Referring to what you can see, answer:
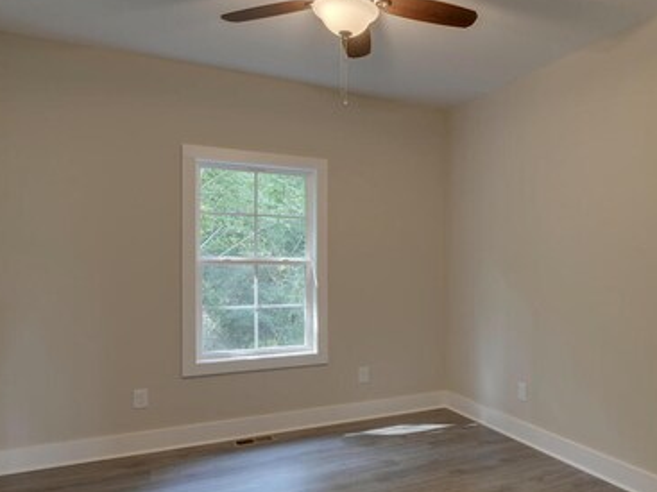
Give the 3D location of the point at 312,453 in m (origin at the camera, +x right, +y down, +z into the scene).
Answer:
(-0.10, 1.37, 3.24)

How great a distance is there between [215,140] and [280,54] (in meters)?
0.75

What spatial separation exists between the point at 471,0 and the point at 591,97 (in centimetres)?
103

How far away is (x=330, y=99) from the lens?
3949 millimetres

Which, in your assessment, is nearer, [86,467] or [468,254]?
[86,467]

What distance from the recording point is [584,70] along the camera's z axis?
10.0ft

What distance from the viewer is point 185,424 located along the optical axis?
345 cm

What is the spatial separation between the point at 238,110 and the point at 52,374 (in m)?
2.13

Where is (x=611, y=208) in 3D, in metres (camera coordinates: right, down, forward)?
(1.67, -0.22, 2.86)

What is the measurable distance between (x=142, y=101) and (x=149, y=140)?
25cm

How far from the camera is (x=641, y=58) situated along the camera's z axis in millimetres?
2714

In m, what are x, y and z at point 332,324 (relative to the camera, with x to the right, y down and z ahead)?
(0.04, 0.62, 3.89)

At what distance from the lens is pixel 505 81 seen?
142 inches

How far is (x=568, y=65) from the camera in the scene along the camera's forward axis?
3180 mm

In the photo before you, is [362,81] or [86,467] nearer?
[86,467]

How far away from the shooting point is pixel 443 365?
4.25 meters

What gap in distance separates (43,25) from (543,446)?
13.3 ft

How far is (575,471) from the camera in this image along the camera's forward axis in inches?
114

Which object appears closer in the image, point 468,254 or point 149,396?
point 149,396

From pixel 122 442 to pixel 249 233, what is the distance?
165 cm

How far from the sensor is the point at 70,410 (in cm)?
320
